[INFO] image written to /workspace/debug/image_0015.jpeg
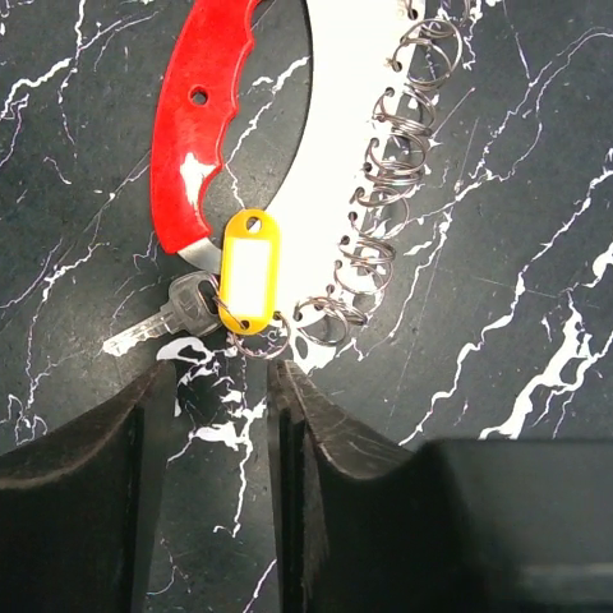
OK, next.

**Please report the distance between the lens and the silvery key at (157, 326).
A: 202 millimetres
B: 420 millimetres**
A: 202 millimetres

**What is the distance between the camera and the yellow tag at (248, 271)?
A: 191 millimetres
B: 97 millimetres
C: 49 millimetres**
A: 191 millimetres

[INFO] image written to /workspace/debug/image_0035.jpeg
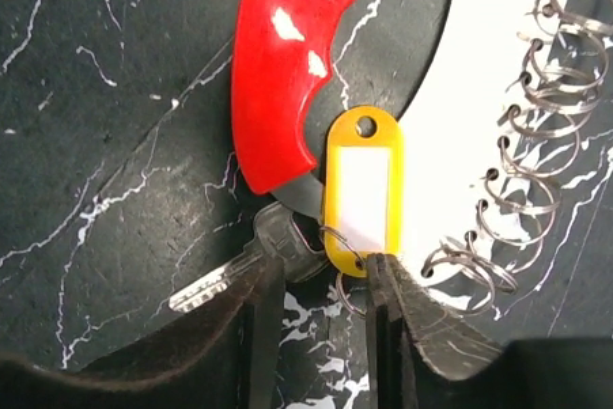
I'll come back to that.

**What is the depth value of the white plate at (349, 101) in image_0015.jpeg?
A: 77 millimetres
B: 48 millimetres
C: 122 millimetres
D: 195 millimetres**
D: 195 millimetres

